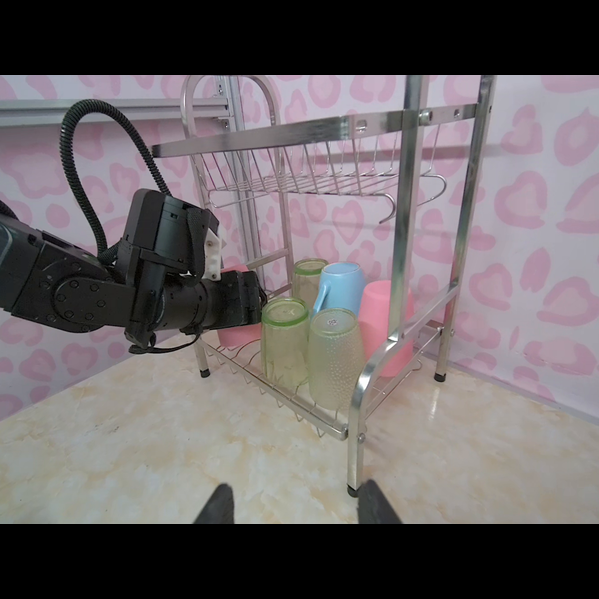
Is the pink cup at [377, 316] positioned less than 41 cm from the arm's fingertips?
Yes.

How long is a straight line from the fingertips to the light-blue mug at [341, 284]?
Roughly 36.3 cm.

